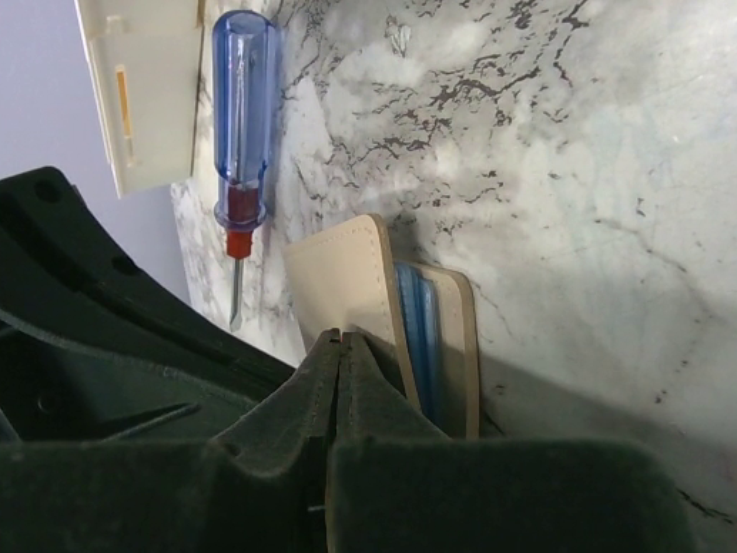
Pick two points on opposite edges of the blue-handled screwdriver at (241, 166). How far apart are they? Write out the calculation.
Real size ≈ 2.2 cm
Edge pixels: (215, 166), (270, 166)
Size in pixels = 270 - 215 = 55 px
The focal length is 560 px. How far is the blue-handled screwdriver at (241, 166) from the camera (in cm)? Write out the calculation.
Depth = focal length · real size / size in pixels = 560 · 2.2 / 55 = 22.4 cm
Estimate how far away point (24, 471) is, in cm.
3.3
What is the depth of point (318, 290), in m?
0.16
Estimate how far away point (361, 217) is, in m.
0.13
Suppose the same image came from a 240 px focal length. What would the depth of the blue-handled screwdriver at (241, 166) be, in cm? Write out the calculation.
Depth = focal length · real size / size in pixels = 240 · 2.2 / 55 = 9.6 cm
